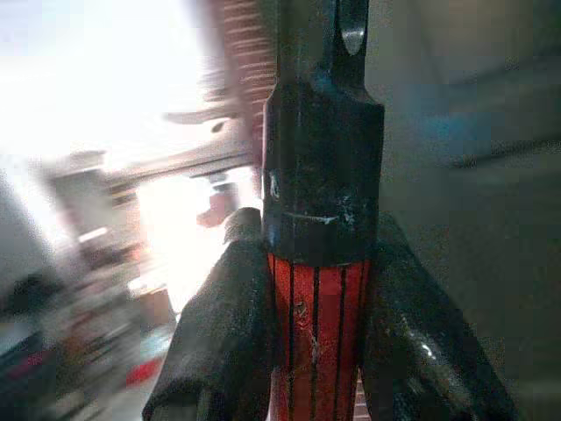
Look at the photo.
> distance from camera to the spot at pixel column 289, row 236?
(A) 30 mm
(B) 65 mm
(C) 96 mm
(D) 44 mm
B
> distance from camera to the spot at pixel column 330, row 308?
(A) 67 mm
(B) 197 mm
(C) 115 mm
A
> distance from camera to the spot at pixel column 357, row 40?
(A) 19 mm
(B) 63 mm
(C) 35 mm
B
> distance from camera to the spot at pixel column 348, row 227?
(A) 30 mm
(B) 133 mm
(C) 63 mm
C
